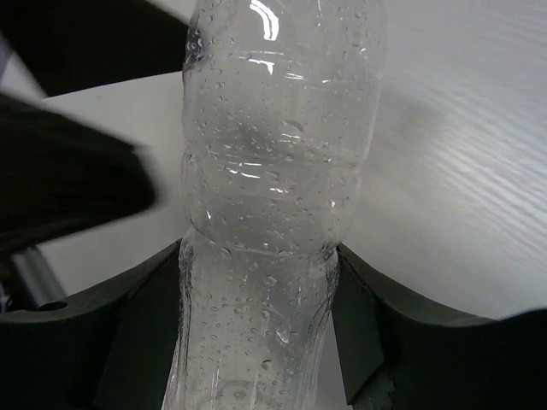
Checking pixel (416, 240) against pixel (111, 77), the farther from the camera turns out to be pixel (416, 240).
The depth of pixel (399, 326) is 66mm.
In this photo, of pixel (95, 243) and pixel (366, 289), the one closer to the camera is pixel (366, 289).
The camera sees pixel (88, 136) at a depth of 62mm.
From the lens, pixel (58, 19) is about 125mm away.
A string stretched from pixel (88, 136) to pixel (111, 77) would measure 95mm.
